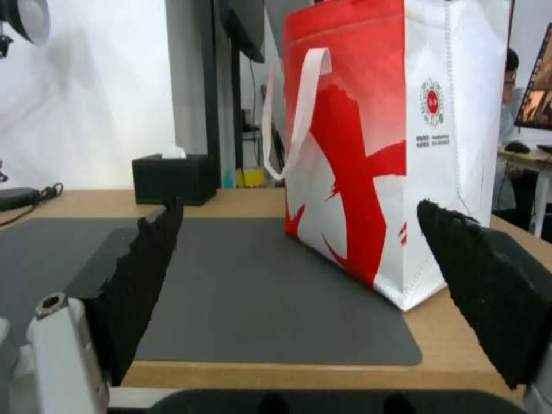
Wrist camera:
The depth of the spot at pixel 34,56 is 89.9 cm.
Ranking the spot at pixel 89,71 and the spot at pixel 201,321 by depth, the farther comes out as the spot at pixel 89,71.
The depth of the spot at pixel 485,207 is 39.9 cm.
Of the spot at pixel 262,359 and the spot at pixel 456,315, the one sitting further away is the spot at pixel 456,315.
